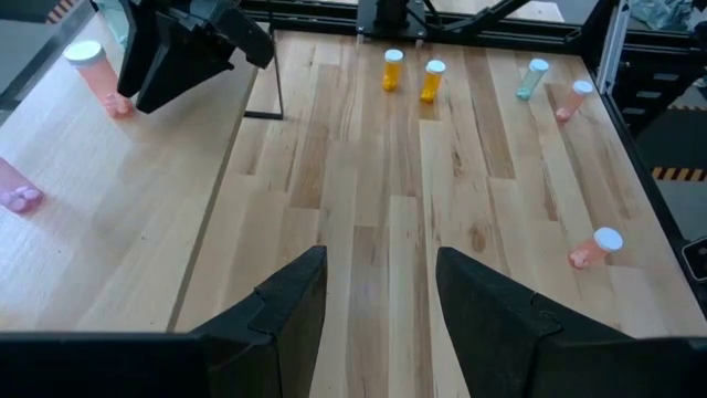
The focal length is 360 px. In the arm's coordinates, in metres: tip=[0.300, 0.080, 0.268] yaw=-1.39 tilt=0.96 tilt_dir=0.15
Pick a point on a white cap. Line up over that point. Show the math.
White cap: at (608, 238)
Going straight down, the gripper lands at: (354, 391)
Error right in the picture ~ 0.272 m
Error up in the picture ~ 0.141 m
Picture right, in the arm's axes = (cos(yaw), sin(yaw)) = (cos(-1.39), sin(-1.39)) = (0.180, -0.984)
Picture up, in the arm's axes = (-sin(yaw), cos(yaw)) = (0.984, 0.180)
Move = error right * picture right + error up * picture up = 0.272 * (0.180, -0.984) + 0.141 * (0.984, 0.180) = (0.188, -0.242) m
Goal = tip + move = (0.300, 0.080) + (0.188, -0.242) = (0.488, -0.162) m
Length of the move = sqrt(0.188**2 + (-0.242)**2) = 0.306 m
Lined up before moving (within 0.02 m)? 0.306 >= 0.02, so no
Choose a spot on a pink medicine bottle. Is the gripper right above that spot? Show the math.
Pink medicine bottle: at (20, 195)
Going straight down, the gripper lands at: (354, 391)
Error right in the picture ~ -0.257 m
Error up in the picture ~ 0.107 m
Picture right, in the arm's axes = (cos(yaw), sin(yaw)) = (cos(-1.39), sin(-1.39)) = (0.180, -0.984)
Picture up, in the arm's axes = (-sin(yaw), cos(yaw)) = (0.984, 0.180)
Move = error right * picture right + error up * picture up = -0.257 * (0.180, -0.984) + 0.107 * (0.984, 0.180) = (0.059, 0.272) m
Goal = tip + move = (0.300, 0.080) + (0.059, 0.272) = (0.359, 0.352) m
Length of the move = sqrt(0.059**2 + 0.272**2) = 0.278 m
Lined up (within 0.02 m)? 0.278 >= 0.02, so no
